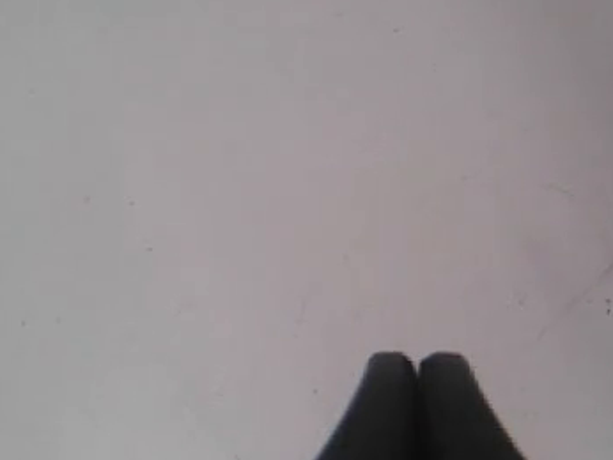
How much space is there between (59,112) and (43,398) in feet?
0.26

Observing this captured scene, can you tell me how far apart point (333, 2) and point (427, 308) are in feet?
0.30

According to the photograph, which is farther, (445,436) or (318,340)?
(318,340)

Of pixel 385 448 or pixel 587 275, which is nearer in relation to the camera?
pixel 385 448

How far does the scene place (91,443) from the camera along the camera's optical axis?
0.24 meters

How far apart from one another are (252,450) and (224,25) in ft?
0.38

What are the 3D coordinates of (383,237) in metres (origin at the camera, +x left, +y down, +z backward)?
(-0.021, 0.002, -0.237)

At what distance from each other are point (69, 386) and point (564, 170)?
0.475 ft

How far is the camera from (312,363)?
236 millimetres

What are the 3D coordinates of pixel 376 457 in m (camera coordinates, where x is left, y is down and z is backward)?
(-0.007, 0.023, -0.089)

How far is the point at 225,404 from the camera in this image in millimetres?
238

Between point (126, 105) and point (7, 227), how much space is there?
4.6cm

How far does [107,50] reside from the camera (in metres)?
0.25

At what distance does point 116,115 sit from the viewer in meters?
0.25

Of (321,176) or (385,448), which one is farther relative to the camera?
(321,176)

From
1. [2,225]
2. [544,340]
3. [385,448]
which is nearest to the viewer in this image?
[385,448]

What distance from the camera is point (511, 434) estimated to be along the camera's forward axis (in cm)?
22.8

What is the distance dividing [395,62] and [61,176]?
0.321 ft

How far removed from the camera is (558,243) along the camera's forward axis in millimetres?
231

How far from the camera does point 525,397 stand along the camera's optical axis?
228mm

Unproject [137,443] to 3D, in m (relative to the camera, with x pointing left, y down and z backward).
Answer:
(0.044, 0.056, -0.240)

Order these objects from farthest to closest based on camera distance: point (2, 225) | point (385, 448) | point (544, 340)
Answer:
point (2, 225) > point (544, 340) > point (385, 448)

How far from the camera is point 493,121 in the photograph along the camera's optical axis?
237 mm
